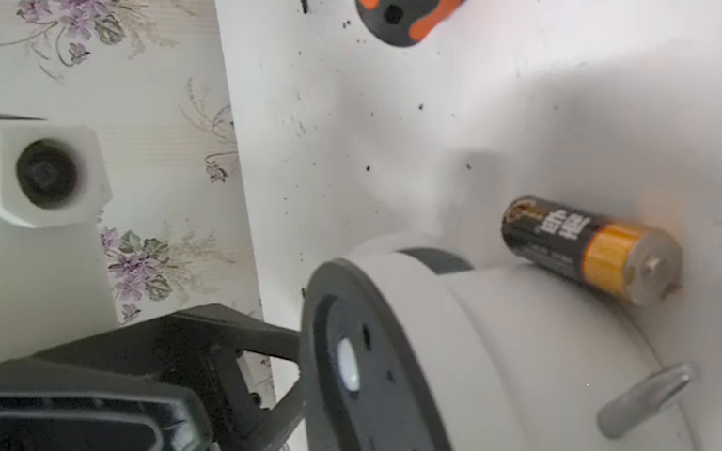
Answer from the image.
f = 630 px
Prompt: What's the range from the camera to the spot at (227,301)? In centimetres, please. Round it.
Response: 76 centimetres

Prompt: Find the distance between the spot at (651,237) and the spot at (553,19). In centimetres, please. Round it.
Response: 6 centimetres

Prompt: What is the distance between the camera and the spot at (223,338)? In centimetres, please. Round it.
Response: 26 centimetres

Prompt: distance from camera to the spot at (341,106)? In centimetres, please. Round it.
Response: 32 centimetres

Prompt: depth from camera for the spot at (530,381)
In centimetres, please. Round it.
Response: 11 centimetres

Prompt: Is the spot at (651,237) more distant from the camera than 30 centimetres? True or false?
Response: false

